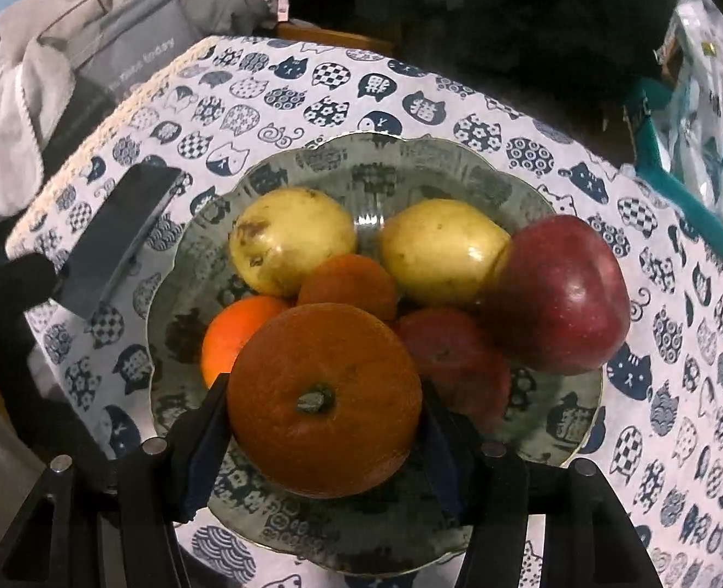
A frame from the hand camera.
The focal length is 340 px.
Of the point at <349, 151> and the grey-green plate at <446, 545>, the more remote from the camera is the point at <349, 151>.
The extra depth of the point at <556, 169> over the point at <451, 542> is 4 in.
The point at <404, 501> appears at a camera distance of 6 in.
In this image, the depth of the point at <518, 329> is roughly 5 in.
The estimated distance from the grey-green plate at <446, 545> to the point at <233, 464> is 5 in.
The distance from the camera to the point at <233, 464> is 6 in.
